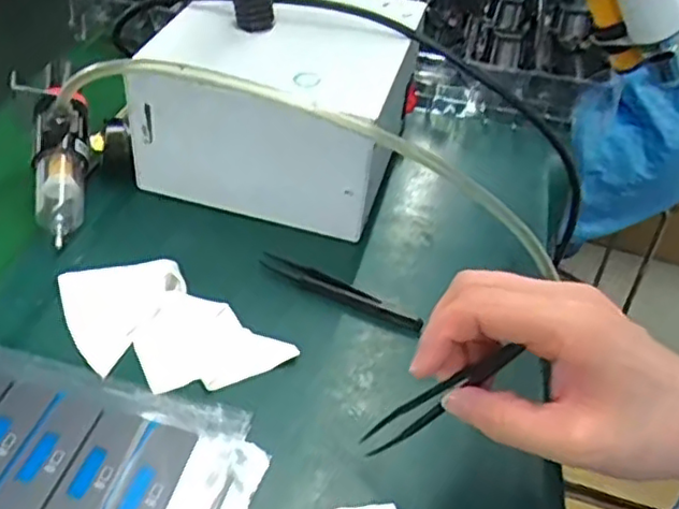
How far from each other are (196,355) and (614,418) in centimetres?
22.7

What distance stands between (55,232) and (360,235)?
0.21 metres

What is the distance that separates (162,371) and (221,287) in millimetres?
71

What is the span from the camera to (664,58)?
1.215 feet

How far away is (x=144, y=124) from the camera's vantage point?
1.536ft

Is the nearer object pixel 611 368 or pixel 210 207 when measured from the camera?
pixel 611 368

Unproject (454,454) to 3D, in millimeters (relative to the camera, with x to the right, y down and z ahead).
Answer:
(61, 106, 371)

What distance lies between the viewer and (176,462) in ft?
1.08

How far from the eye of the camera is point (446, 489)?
35.8 cm

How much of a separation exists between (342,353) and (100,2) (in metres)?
0.46

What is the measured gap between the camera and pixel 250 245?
47.2 cm

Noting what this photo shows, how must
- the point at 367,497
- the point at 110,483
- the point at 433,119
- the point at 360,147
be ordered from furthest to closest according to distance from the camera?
the point at 433,119 > the point at 360,147 > the point at 367,497 > the point at 110,483

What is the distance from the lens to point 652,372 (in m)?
0.27

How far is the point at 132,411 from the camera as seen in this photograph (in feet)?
1.14

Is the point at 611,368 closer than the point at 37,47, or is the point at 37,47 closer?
the point at 611,368

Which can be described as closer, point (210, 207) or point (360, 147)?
point (360, 147)

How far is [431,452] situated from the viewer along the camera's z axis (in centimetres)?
37.0

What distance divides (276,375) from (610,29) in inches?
10.29

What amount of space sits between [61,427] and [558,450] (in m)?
0.23

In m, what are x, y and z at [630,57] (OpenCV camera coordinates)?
(0.157, -0.107, 0.385)

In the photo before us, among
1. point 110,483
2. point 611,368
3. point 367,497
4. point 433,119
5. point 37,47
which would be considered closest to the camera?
point 611,368

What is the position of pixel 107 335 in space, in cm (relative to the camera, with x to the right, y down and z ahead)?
(-13.8, 4.8, 40.3)

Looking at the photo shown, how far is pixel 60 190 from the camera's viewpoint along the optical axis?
45.8cm
